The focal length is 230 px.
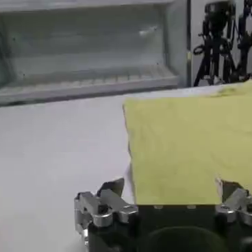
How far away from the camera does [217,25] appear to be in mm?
1096

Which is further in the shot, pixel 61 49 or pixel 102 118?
pixel 61 49

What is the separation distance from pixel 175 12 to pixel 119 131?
833 millimetres

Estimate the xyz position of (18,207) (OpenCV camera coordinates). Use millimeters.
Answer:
(-121, 93, 274)

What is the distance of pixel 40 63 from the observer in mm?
1391

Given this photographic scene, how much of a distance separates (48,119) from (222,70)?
92.2 centimetres

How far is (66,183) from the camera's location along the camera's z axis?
0.995 ft

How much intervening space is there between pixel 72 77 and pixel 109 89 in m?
0.28

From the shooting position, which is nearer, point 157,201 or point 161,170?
point 157,201

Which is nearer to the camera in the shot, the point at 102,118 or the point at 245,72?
the point at 102,118

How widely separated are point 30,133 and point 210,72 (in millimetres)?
999

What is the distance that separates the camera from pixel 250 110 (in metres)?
0.45

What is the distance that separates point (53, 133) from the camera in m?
0.46

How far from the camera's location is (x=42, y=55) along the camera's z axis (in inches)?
54.20

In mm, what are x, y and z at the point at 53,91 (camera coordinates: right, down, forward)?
(-322, -155, 1073)

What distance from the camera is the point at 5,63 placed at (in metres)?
1.36

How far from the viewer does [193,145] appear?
0.35 m
